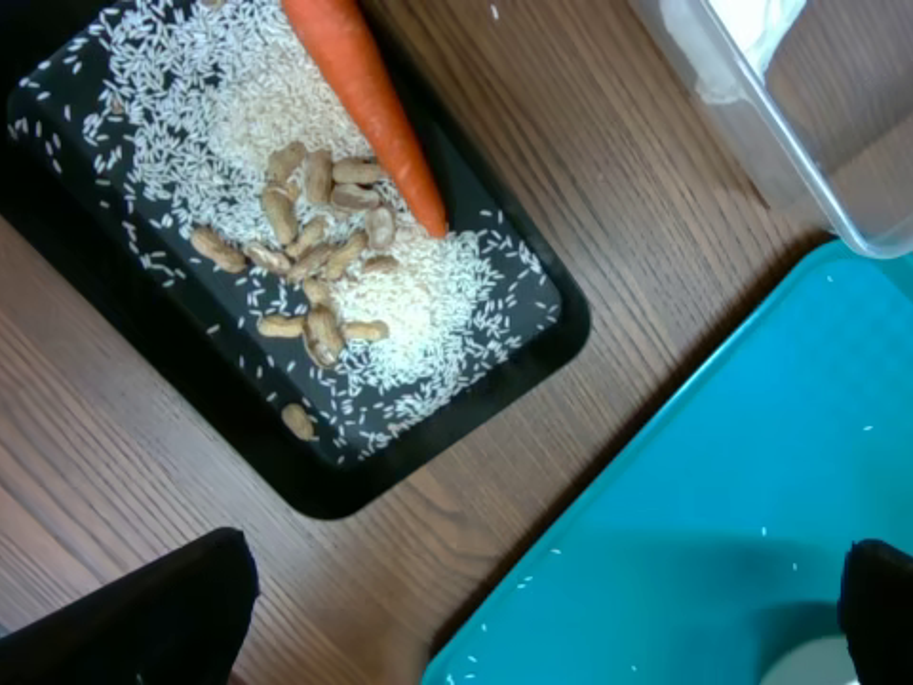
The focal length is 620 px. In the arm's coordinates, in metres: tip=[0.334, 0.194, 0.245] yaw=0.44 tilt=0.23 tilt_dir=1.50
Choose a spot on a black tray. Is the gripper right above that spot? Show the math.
Black tray: at (12, 31)
Spot straight below the gripper: (496, 287)
Offset right in the image ≈ -0.216 m
Offset up in the image ≈ 0.119 m
Image right, in the arm's axes = (cos(yaw), sin(yaw)) = (cos(0.44), sin(0.44)) = (0.905, 0.426)
Image up, in the arm's axes = (-sin(yaw), cos(yaw)) = (-0.426, 0.905)
Move = offset right × image right + offset up × image up = -0.216 × (0.905, 0.426) + 0.119 × (-0.426, 0.905) = (-0.246, 0.016) m
New position = tip + move = (0.334, 0.194) + (-0.246, 0.016) = (0.088, 0.210) m
Distance to move = √((-0.246)² + 0.016²) = 0.247 m
Lined up (within 0.02 m)? 0.247 ≥ 0.02, so no
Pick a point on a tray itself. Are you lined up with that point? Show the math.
Tray itself: at (862, 427)
Spot straight below the gripper: (496, 287)
Offset right in the image ≈ 0.224 m
Offset up in the image ≈ -0.089 m
Image right, in the arm's axes = (cos(yaw), sin(yaw)) = (cos(0.44), sin(0.44)) = (0.905, 0.426)
Image up, in the arm's axes = (-sin(yaw), cos(yaw)) = (-0.426, 0.905)
Move = offset right × image right + offset up × image up = 0.224 × (0.905, 0.426) + (-0.089) × (-0.426, 0.905) = (0.241, 0.015) m
New position = tip + move = (0.334, 0.194) + (0.241, 0.015) = (0.575, 0.209) m
Distance to move = √(0.241² + 0.015²) = 0.241 m
Lined up (within 0.02 m)? 0.241 ≥ 0.02, so no
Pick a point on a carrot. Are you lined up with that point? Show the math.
Carrot: at (350, 39)
Spot straight below the gripper: (496, 287)
Offset right in the image ≈ -0.064 m
Offset up in the image ≈ 0.117 m
Image right, in the arm's axes = (cos(yaw), sin(yaw)) = (cos(0.44), sin(0.44)) = (0.905, 0.426)
Image up, in the arm's axes = (-sin(yaw), cos(yaw)) = (-0.426, 0.905)
Move = offset right × image right + offset up × image up = -0.064 × (0.905, 0.426) + 0.117 × (-0.426, 0.905) = (-0.108, 0.079) m
New position = tip + move = (0.334, 0.194) + (-0.108, 0.079) = (0.226, 0.273) m
Distance to move = √((-0.108)² + 0.079²) = 0.134 m
Lined up (within 0.02 m)? 0.134 ≥ 0.02, so no
